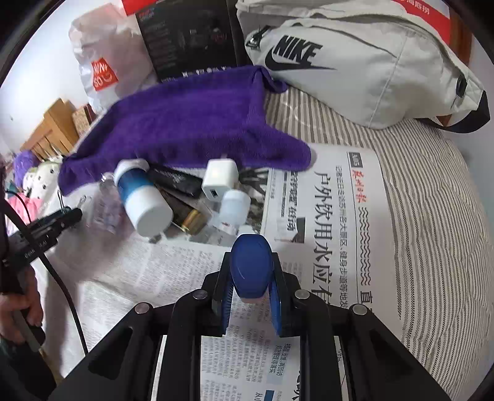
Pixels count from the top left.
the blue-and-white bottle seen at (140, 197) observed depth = 5.2 inches.
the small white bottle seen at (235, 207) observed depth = 5.7 inches.
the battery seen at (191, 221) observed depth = 6.1 inches.
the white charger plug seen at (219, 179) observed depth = 6.0 inches.
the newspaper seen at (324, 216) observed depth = 5.9 inches.
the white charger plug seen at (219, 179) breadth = 1.1 inches.
